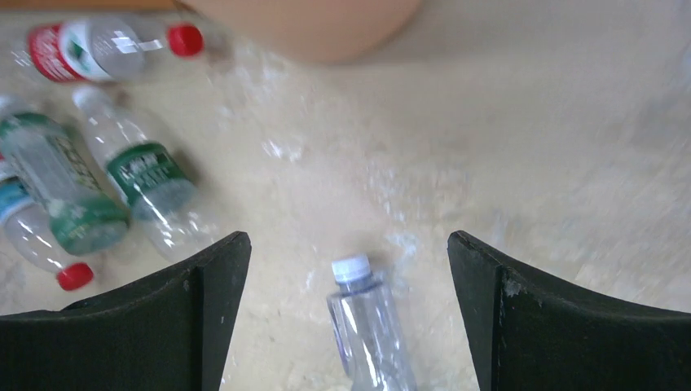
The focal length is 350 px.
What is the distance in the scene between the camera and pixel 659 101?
0.855 feet

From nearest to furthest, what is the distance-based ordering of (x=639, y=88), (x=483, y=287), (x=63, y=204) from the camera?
(x=483, y=287) < (x=639, y=88) < (x=63, y=204)

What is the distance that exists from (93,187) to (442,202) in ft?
1.259

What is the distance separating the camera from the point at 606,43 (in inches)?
10.61

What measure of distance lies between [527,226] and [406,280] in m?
0.114

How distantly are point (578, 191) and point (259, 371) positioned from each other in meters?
0.351

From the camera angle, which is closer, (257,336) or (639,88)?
(639,88)

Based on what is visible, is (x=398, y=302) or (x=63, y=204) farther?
(x=63, y=204)

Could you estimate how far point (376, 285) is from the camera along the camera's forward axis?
29.8 centimetres

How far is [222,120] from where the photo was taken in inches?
14.77

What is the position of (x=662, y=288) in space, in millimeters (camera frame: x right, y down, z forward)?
(237, 67, 264)

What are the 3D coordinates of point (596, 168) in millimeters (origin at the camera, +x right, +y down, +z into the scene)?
(193, -25, 274)

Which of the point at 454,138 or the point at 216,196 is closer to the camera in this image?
the point at 454,138

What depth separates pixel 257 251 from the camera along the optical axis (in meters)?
0.368

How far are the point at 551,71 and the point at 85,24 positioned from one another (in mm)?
441

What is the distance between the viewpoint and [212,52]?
0.376 metres

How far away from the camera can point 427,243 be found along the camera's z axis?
0.316 meters

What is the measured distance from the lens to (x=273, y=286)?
0.364 meters

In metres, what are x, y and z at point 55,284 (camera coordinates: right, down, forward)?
(-0.394, 0.113, 0.462)

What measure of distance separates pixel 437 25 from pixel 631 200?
0.695 feet

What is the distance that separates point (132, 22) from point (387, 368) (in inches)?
17.06

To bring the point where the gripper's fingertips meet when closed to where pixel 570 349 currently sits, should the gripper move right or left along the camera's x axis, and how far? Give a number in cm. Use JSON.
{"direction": "right", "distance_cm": 4.4}

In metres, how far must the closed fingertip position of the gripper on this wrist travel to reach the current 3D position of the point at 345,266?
0.151

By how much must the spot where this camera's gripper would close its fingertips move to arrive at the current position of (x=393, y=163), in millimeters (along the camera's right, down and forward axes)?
(40, -49, 173)

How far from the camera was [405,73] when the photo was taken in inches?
12.46

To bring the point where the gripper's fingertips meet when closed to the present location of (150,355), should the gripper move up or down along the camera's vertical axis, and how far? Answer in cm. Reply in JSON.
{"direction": "down", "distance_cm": 1.8}

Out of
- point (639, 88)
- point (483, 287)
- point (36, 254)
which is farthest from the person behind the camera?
point (36, 254)
